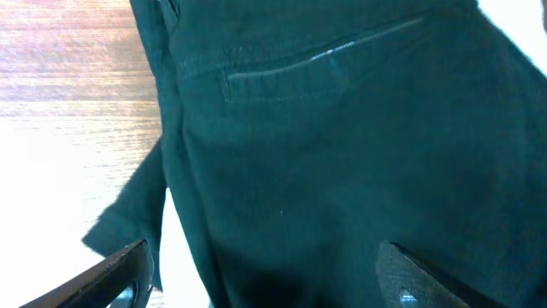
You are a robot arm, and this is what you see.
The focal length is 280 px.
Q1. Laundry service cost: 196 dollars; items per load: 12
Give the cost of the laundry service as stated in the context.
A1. 196 dollars

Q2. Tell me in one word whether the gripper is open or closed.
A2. Open

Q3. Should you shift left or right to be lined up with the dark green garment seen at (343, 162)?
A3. right

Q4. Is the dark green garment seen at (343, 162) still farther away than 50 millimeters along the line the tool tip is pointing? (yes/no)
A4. yes

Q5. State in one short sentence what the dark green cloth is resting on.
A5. The dark green cloth is on a wooden surface.

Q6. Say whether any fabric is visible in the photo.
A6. Yes, there is fabric.

